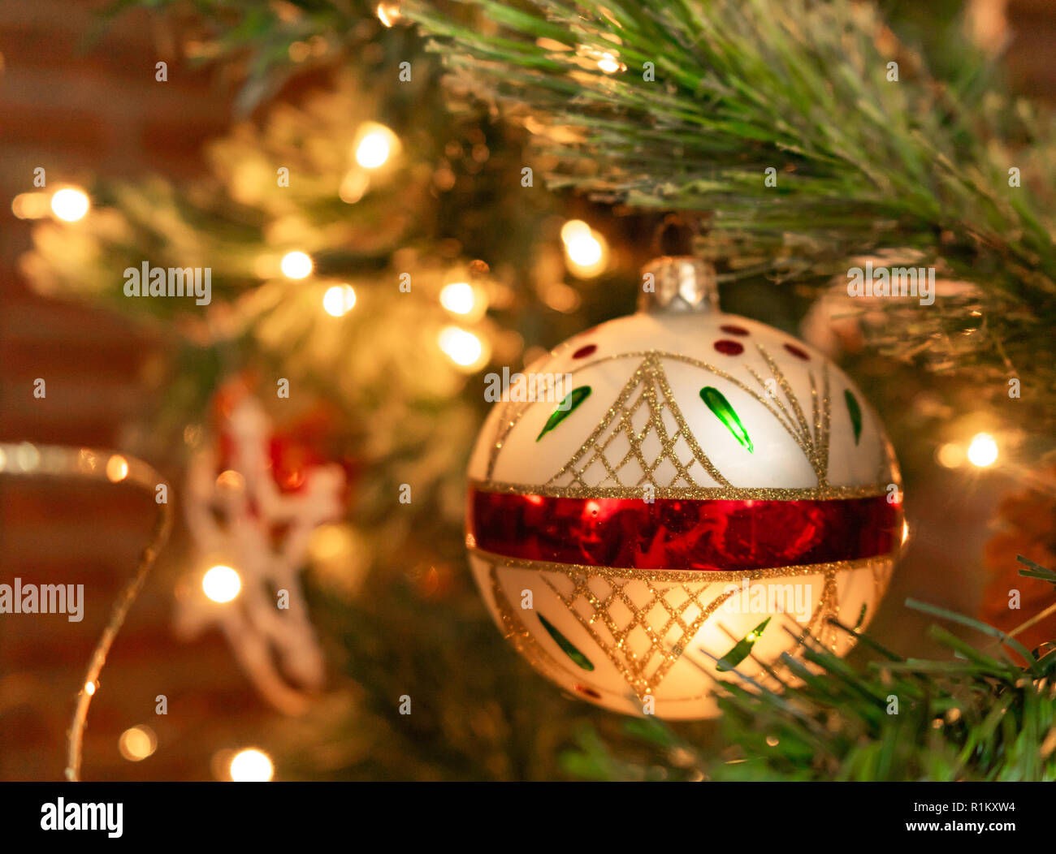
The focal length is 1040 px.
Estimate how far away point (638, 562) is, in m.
0.178
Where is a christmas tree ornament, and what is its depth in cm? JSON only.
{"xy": [681, 502], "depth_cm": 17.6}
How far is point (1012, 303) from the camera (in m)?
0.183
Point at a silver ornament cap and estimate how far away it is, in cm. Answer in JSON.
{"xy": [678, 285], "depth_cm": 20.4}
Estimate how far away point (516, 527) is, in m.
0.187
